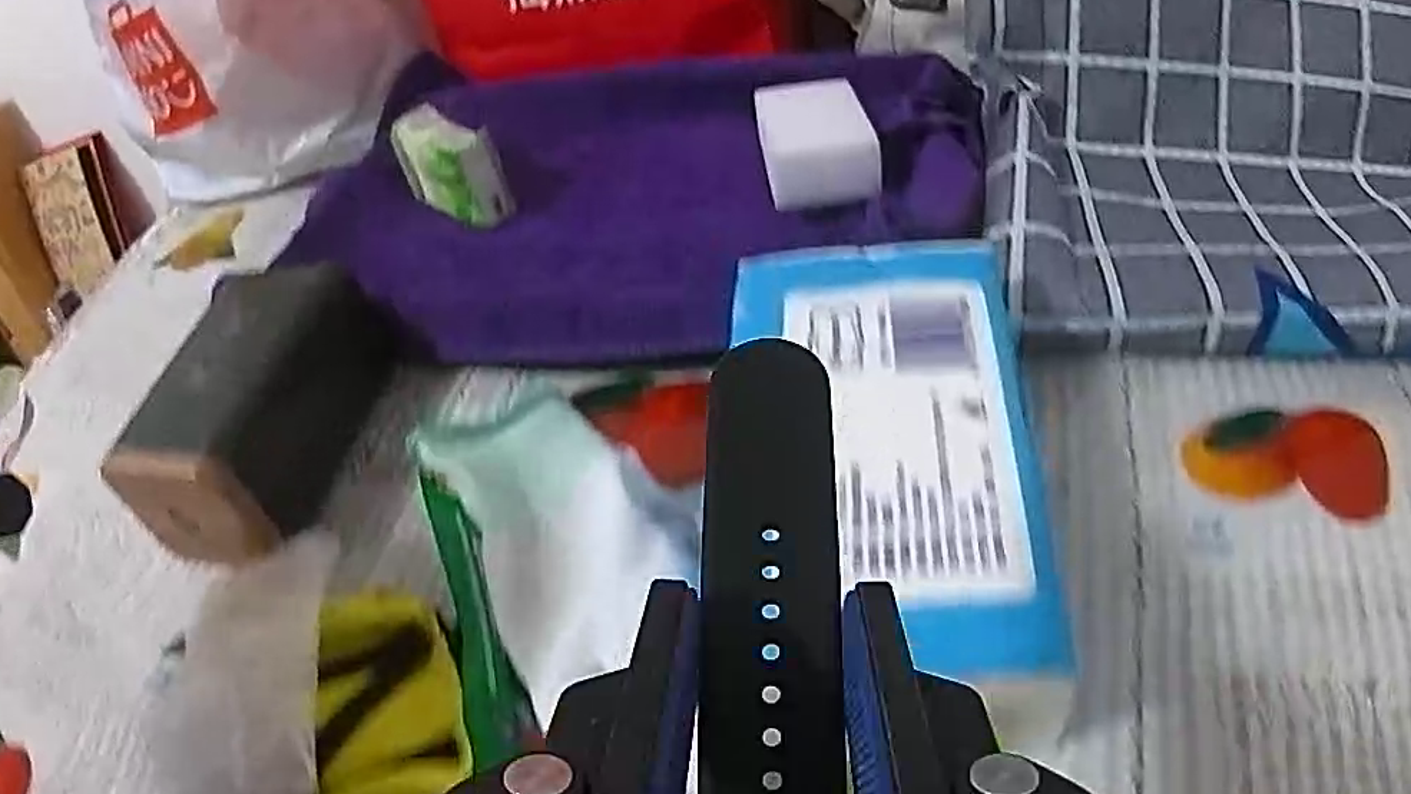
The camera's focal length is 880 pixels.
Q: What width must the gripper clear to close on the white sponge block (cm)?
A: 5.2
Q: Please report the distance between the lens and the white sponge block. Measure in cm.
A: 38.4
